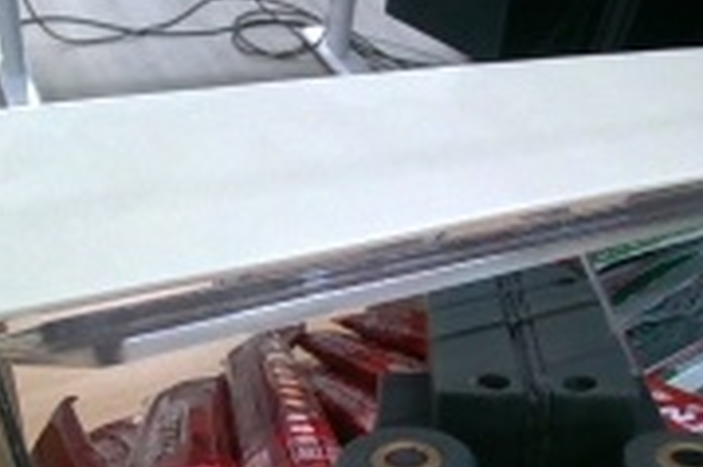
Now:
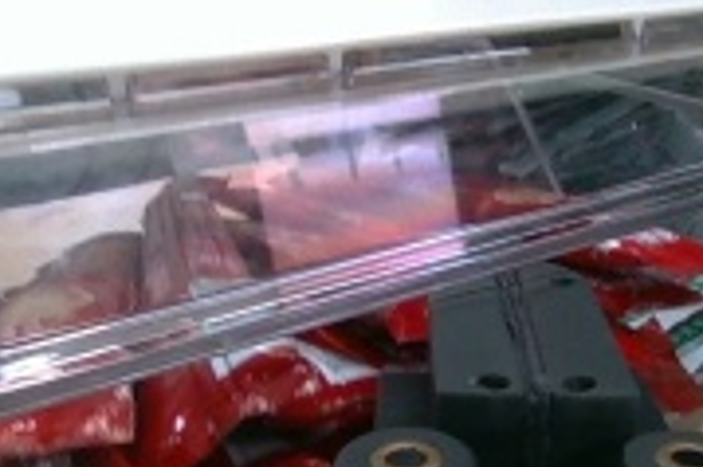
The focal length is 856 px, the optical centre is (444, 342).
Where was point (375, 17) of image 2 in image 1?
[465, 198]
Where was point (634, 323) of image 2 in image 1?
out of view
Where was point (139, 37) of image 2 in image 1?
[252, 234]
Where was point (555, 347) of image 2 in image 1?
on the gripper
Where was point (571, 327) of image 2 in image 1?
on the gripper
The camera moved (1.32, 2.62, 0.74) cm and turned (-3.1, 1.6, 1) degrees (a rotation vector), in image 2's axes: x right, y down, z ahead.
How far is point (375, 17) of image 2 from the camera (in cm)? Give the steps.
Match in image 1: (465, 198)
Lens distortion: small
Without the rotation = (465, 198) rotated by (3.1, -1.6, -1) degrees = (438, 150)
Parallax in y = 150 − 17 = 133 px
Pixels from centre = 150 − 342 = -192 px
Depth = (focal length × move down − pixels from centre × move ahead) / parallax = (856 × 2.62 − (-192) × 0.74) / 133 = (2242.72 − (-142.08)) / 133 = 2384.8 / 133 = 17.9 cm
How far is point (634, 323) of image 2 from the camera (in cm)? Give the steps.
Match in image 1: out of view, so can't triangulate
Estimated depth ≈ 16.3 cm
